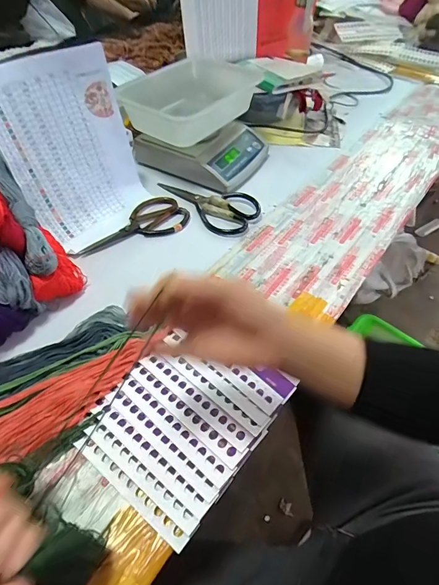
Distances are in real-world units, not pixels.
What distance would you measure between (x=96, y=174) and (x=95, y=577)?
580 mm

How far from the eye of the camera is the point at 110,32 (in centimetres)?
107.3

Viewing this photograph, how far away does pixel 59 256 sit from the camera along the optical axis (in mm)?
528

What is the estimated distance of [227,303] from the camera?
29.9 cm

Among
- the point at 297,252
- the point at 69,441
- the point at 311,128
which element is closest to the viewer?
the point at 69,441

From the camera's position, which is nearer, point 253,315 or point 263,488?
point 253,315

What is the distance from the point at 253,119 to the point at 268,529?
101.6 cm

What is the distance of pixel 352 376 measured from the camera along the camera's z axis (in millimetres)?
317

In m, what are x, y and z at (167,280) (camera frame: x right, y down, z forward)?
(-0.043, -0.010, 0.296)

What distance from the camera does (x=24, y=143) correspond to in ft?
1.80

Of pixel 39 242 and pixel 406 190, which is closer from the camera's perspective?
pixel 39 242

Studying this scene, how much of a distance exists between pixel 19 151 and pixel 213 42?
24.33 inches

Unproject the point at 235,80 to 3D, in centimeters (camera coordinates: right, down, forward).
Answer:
(3.6, -48.6, 82.0)

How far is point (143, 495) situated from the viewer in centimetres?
37.0

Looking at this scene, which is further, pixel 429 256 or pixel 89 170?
pixel 429 256

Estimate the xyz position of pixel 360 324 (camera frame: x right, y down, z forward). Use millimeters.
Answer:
(443, 102, 1130)

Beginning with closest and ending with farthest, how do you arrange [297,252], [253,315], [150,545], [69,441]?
[253,315] < [150,545] < [69,441] < [297,252]

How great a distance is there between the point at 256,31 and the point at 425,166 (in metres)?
0.58

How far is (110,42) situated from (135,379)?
1.06 metres

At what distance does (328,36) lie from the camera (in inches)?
53.02

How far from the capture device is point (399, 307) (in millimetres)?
1308

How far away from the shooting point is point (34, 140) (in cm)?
55.8

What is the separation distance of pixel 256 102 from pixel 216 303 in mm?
739
